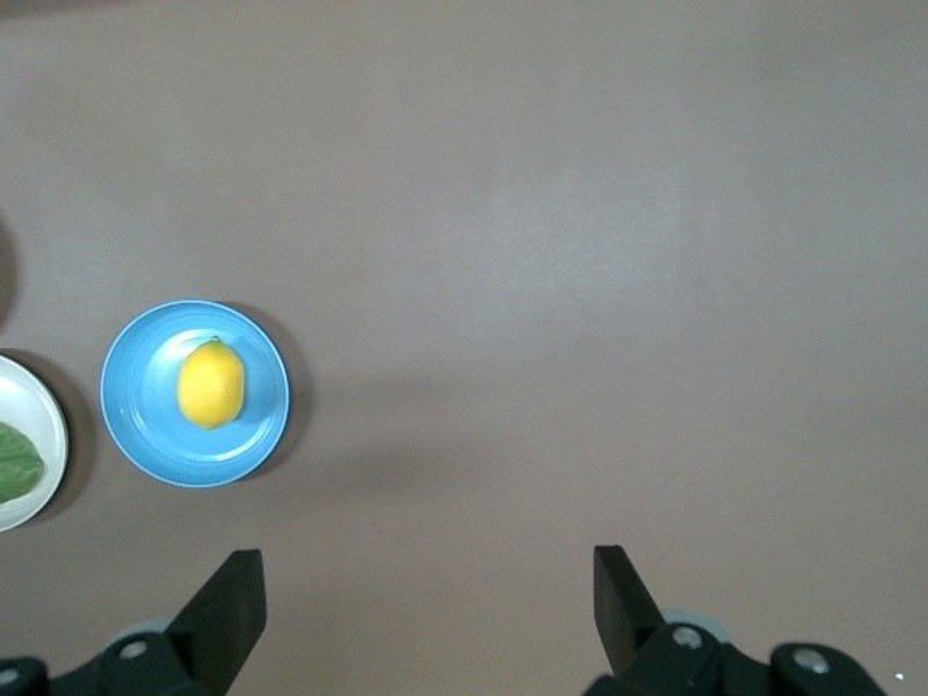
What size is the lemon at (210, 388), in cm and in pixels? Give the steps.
True size ≈ 8.9 cm
Edges: (210, 340), (210, 428)
Size in the image = 428 - 340 = 88 px
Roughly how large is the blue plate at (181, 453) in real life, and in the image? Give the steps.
True size ≈ 20.1 cm
Edges: (100, 393), (289, 393)
Size in the image = 289 - 100 = 189 px
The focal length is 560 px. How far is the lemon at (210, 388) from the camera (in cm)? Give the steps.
Depth = focal length × true size / size in the image = 560 × 8.9 / 88 = 56.6 cm
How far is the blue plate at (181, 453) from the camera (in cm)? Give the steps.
Depth = focal length × true size / size in the image = 560 × 20.1 / 189 = 59.6 cm
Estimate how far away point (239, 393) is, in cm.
57.0
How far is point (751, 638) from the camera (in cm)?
62.5
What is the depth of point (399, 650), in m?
0.63
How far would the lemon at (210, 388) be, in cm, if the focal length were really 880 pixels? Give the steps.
Depth = focal length × true size / size in the image = 880 × 8.9 / 88 = 89.0 cm
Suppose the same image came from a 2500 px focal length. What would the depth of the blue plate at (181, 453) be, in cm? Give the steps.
Depth = focal length × true size / size in the image = 2500 × 20.1 / 189 = 265.9 cm
